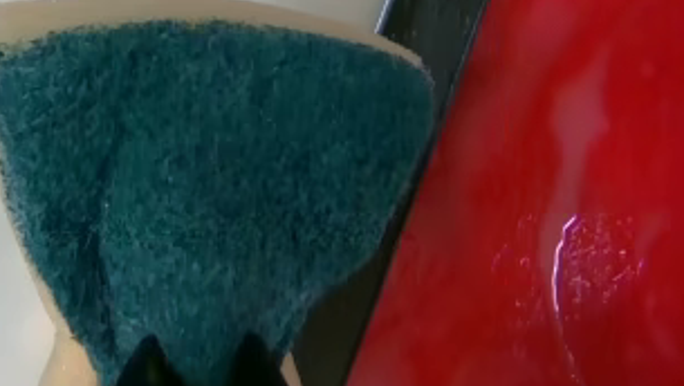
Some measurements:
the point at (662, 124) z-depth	0.22 m
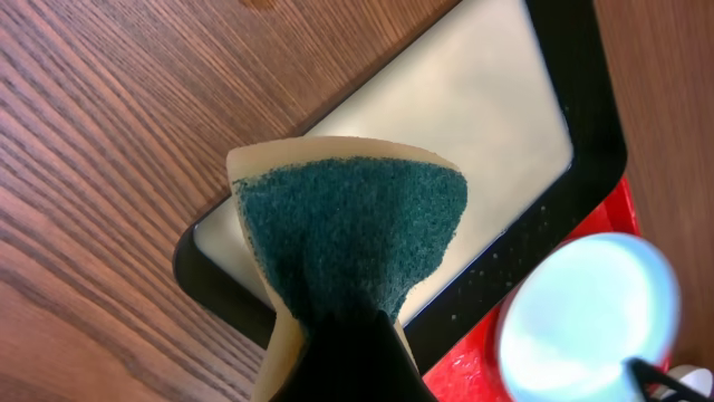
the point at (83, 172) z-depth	0.17 m
